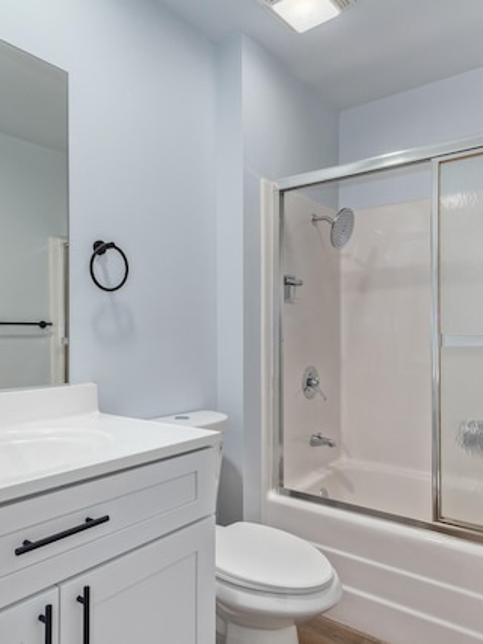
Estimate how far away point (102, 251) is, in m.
1.543
